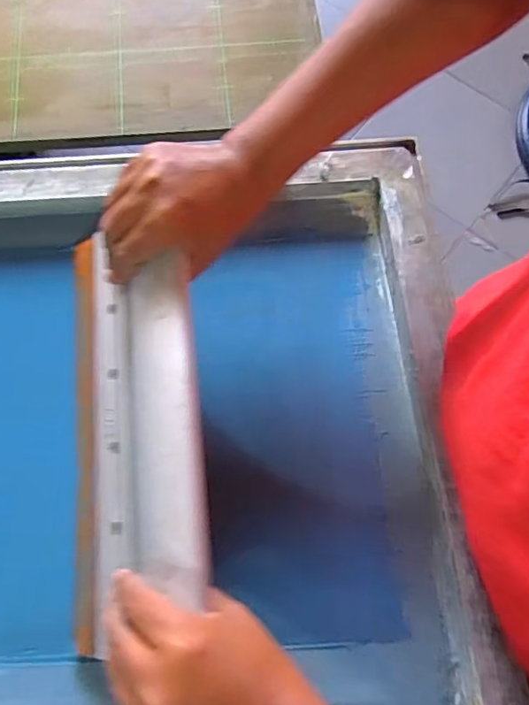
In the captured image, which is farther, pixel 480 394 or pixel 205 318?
pixel 205 318

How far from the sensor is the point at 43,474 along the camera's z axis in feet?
1.421

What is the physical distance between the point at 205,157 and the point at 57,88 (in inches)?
9.04

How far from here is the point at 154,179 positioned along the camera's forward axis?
0.341 m

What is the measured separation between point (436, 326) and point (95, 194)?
0.292 m

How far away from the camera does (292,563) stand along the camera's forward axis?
423mm

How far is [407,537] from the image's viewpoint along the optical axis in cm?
44.4

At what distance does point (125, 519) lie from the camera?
14.25 inches

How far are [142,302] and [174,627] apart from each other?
0.628ft

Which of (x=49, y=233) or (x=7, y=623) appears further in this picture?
(x=49, y=233)

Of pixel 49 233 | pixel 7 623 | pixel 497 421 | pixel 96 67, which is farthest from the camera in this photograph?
pixel 96 67

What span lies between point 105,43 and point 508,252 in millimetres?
1265

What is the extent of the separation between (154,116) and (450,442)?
0.368 metres

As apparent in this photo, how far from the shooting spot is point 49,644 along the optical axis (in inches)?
15.41

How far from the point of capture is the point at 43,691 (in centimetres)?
38.4

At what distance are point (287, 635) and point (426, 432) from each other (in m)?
0.174

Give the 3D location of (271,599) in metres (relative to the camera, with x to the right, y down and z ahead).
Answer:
(-0.001, 0.165, 0.411)

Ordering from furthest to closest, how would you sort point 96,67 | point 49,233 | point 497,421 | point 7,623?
1. point 96,67
2. point 49,233
3. point 7,623
4. point 497,421

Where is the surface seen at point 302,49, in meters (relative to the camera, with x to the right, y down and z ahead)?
(0.036, -0.301, 0.530)

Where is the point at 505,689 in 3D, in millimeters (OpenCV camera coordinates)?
(142, 203, 403)

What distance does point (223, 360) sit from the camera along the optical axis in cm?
44.2

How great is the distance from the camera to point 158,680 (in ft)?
0.931

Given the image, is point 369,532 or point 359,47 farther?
point 369,532
